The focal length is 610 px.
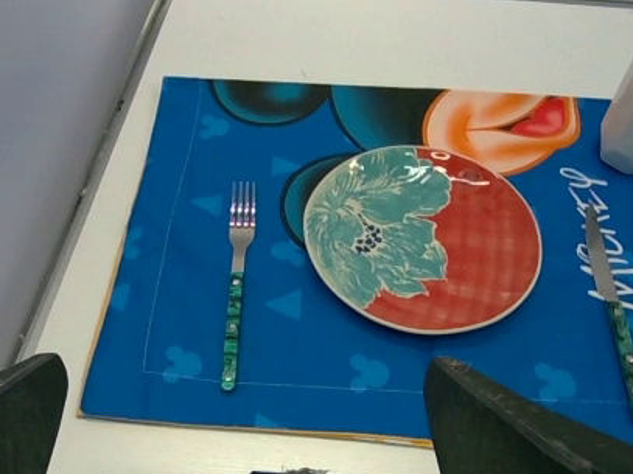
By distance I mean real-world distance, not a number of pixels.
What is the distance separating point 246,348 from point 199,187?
0.633 feet

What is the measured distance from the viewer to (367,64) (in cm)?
75.8

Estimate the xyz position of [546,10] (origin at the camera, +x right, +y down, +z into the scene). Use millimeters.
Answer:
(298, -294, 844)

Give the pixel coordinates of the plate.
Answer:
(422, 238)

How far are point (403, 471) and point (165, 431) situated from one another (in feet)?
0.62

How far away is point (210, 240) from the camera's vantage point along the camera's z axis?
0.58m

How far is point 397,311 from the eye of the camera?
52.7cm

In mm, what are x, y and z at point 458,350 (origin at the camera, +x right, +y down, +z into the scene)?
(120, 97, 522)

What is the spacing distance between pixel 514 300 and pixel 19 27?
49.6 centimetres

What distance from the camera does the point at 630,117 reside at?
613mm

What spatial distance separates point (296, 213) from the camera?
60.7 cm

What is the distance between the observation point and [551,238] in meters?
0.60

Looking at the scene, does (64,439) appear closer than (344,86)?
Yes

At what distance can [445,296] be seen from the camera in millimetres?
543

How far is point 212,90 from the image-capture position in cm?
71.7

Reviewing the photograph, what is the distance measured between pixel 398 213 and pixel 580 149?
0.23 meters

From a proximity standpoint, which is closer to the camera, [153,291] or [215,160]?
[153,291]

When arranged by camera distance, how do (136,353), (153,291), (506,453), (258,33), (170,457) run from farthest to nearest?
(258,33) > (153,291) > (136,353) > (170,457) > (506,453)
